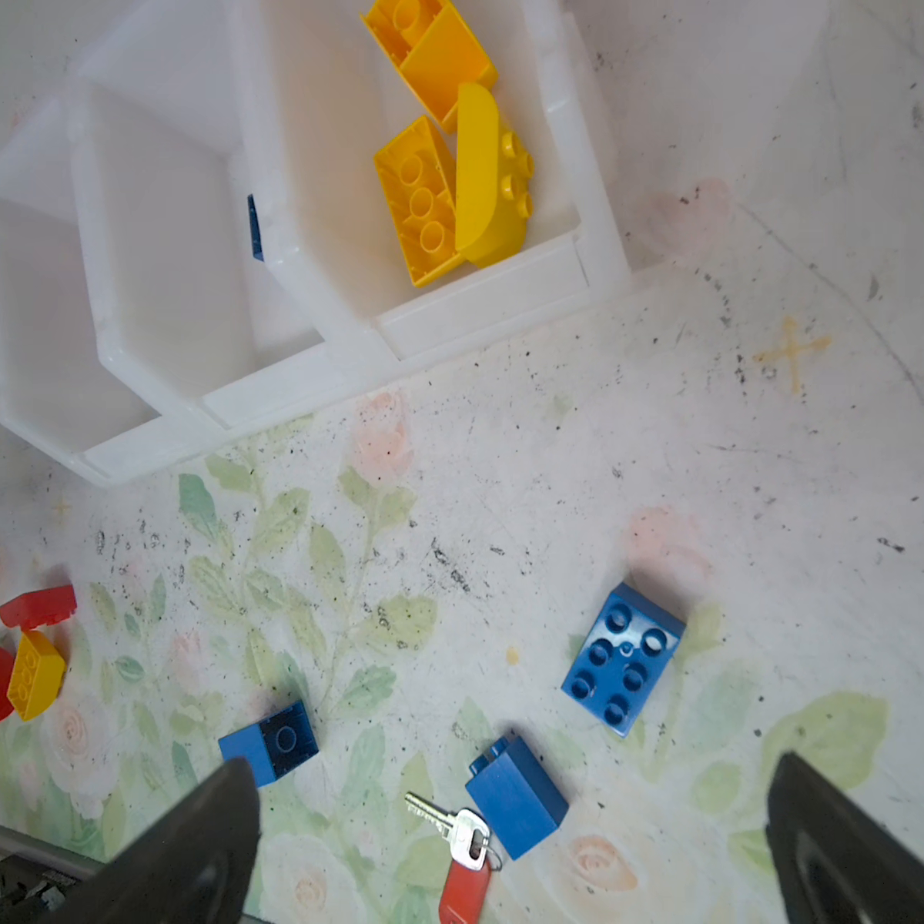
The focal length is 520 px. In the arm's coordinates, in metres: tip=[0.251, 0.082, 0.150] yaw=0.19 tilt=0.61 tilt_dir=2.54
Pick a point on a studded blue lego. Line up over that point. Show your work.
Studded blue lego: pixel (631, 643)
Spot straight below the gripper: (656, 603)
Error right in the picture ≈ -0.008 m
Error up in the picture ≈ -0.014 m
Picture right, in the arm's axes = (cos(yaw), sin(yaw)) = (cos(0.19), sin(0.19)) = (0.982, 0.189)
Picture up, in the arm's axes = (-sin(yaw), cos(yaw)) = (-0.189, 0.982)
Move = error right × picture right + error up × picture up = -0.008 × (0.982, 0.189) + (-0.014) × (-0.189, 0.982) = (-0.005, -0.015) m
New position = tip + move = (0.251, 0.082) + (-0.005, -0.015) = (0.246, 0.067) m
Distance to move = √((-0.005)² + (-0.015)²) = 0.016 m
Lined up before moving (within 0.02 m)? 0.016 < 0.02, so yes
